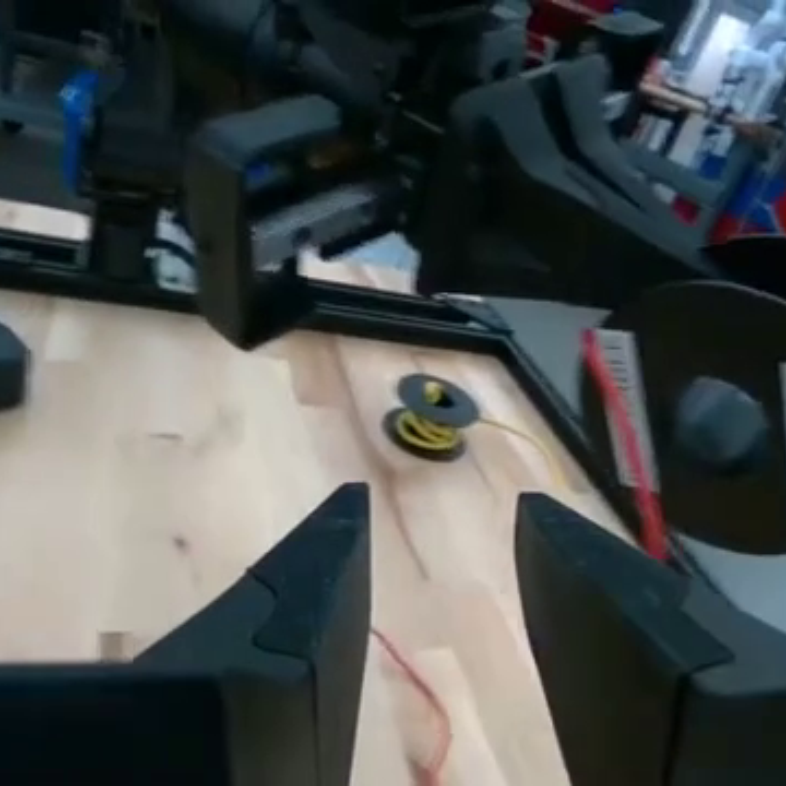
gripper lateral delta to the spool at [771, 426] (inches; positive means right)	+2.8
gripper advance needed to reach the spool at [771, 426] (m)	0.040
